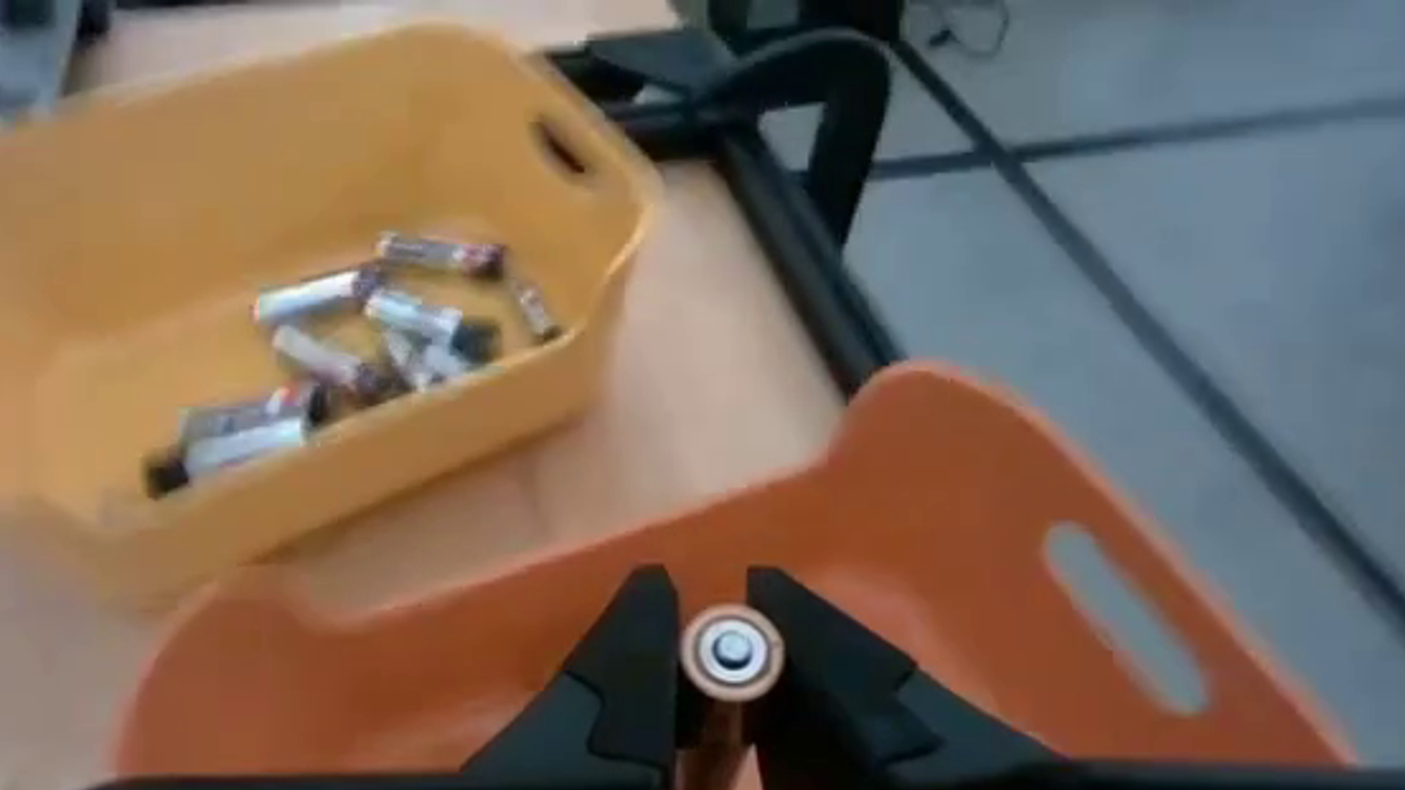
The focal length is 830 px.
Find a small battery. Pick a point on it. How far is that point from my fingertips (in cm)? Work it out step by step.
Where the fingertips would meet: pixel (711, 603), depth ≈ 10.9 cm
Small battery: pixel (463, 257), depth ≈ 29.7 cm
Ahead = object depth − fingertip depth = 29.7 − 10.9 = 18.8 cm
Right of the fingertips ≈ -7.1 cm
Down from the fingertips ≈ -9.2 cm
Distance = √(ahead² + right² + down²) = √(18.8² + (-7.1)² + (-9.2)²) = 22.1 cm
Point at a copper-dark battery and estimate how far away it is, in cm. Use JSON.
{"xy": [730, 636], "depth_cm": 8.6}
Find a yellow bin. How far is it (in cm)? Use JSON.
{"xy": [52, 252], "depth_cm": 26.5}
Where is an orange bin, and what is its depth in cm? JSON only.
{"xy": [910, 524], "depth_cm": 21.4}
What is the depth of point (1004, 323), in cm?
155.3
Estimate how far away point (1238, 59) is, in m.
2.224
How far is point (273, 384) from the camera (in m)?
0.269
